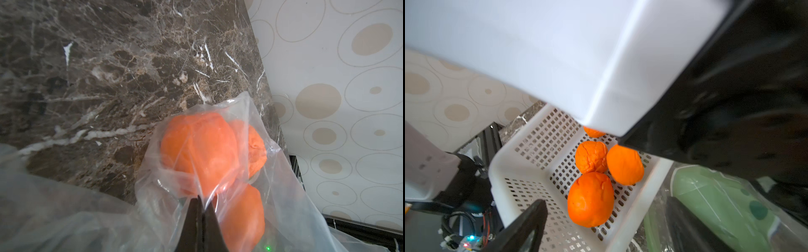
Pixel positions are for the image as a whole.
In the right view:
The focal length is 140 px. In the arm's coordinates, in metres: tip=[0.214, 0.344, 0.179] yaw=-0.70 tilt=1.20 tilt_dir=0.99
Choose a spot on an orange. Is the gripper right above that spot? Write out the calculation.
Orange: pixel (590, 198)
Going straight down, the gripper lands at: (625, 222)
Gap right in the image ≈ -0.055 m
Gap up in the image ≈ 0.034 m
Image right, in the arm's axes = (cos(yaw), sin(yaw)) = (cos(-0.70), sin(-0.70)) = (0.765, -0.644)
Image up, in the arm's axes = (-sin(yaw), cos(yaw)) = (0.644, 0.765)
Move = gap right × image right + gap up × image up = -0.055 × (0.765, -0.644) + 0.034 × (0.644, 0.765) = (-0.020, 0.061) m
Goal = tip + move = (0.214, 0.344) + (-0.020, 0.061) = (0.194, 0.405) m
Length of the move = √((-0.020)² + 0.061²) = 0.064 m
Lined up (within 0.02 m)? 0.064 ≥ 0.02, so no
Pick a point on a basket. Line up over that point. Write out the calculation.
Basket: pixel (509, 157)
Going straight down, the gripper lands at: (625, 222)
Gap right in the image ≈ -0.215 m
Gap up in the image ≈ 0.106 m
Image right, in the arm's axes = (cos(yaw), sin(yaw)) = (cos(-0.70), sin(-0.70)) = (0.765, -0.644)
Image up, in the arm's axes = (-sin(yaw), cos(yaw)) = (0.644, 0.765)
Move = gap right × image right + gap up × image up = -0.215 × (0.765, -0.644) + 0.106 × (0.644, 0.765) = (-0.096, 0.220) m
Goal = tip + move = (0.214, 0.344) + (-0.096, 0.220) = (0.118, 0.564) m
Length of the move = √((-0.096)² + 0.220²) = 0.240 m
Lined up before moving (within 0.02 m)? 0.240 ≥ 0.02, so no
